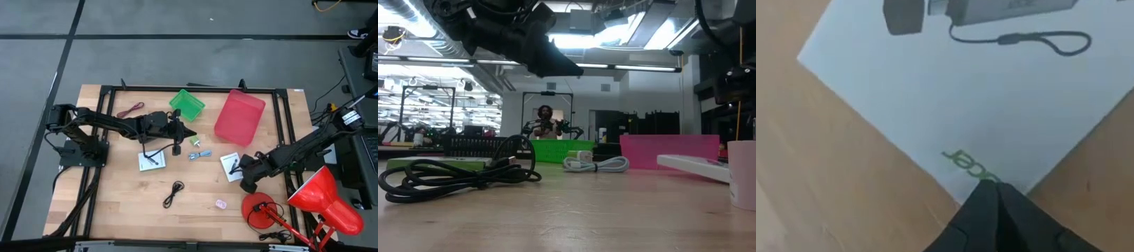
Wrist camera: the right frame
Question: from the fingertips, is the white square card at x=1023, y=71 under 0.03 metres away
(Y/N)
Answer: N

